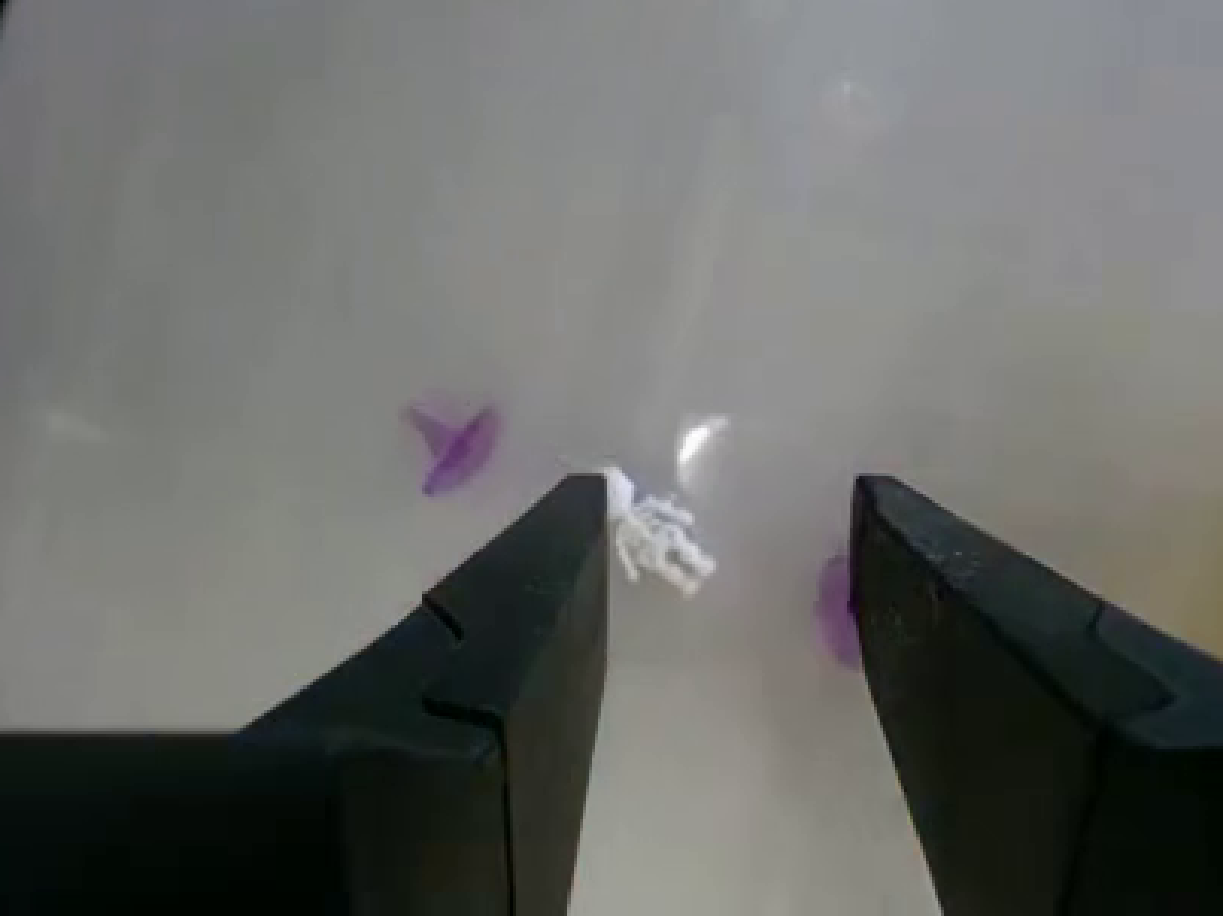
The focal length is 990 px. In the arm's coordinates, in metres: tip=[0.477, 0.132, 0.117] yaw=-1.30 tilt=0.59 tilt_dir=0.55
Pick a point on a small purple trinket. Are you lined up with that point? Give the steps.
Small purple trinket: at (459, 444)
Spot straight below the gripper: (801, 550)
Error right in the picture: about -0.078 m
Error up in the picture: about 0.025 m
Picture right, in the arm's axes = (cos(yaw), sin(yaw)) = (cos(-1.30), sin(-1.30)) = (0.267, -0.964)
Picture up, in the arm's axes = (-sin(yaw), cos(yaw)) = (0.964, 0.267)
Move = error right * picture right + error up * picture up = -0.078 * (0.267, -0.964) + 0.025 * (0.964, 0.267) = (0.003, 0.082) m
Goal = tip + move = (0.477, 0.132) + (0.003, 0.082) = (0.480, 0.214) m
Distance to move = sqrt(0.003^2 + 0.082^2) = 0.082 m
Lined up (within 0.02 m)? 0.082 >= 0.02, so no
